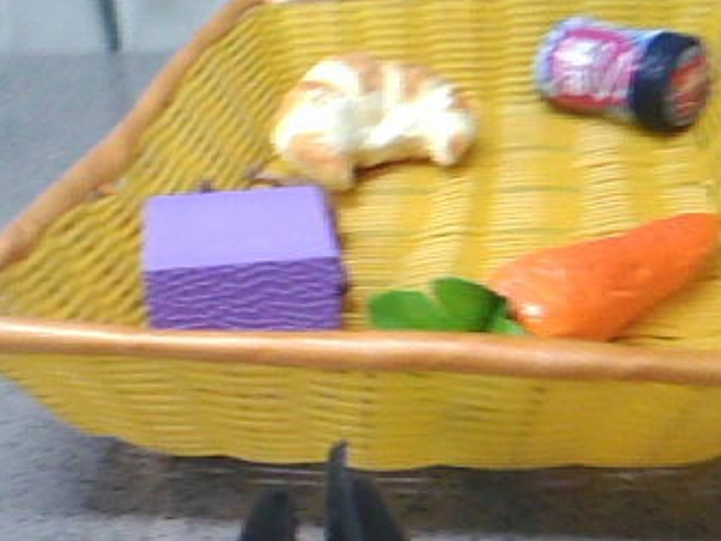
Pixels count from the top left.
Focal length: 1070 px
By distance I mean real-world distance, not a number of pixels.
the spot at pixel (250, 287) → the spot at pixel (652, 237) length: 15.8cm
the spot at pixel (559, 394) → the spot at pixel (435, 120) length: 26.5cm
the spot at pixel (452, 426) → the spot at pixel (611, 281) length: 9.6cm
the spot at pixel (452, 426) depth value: 30.1cm
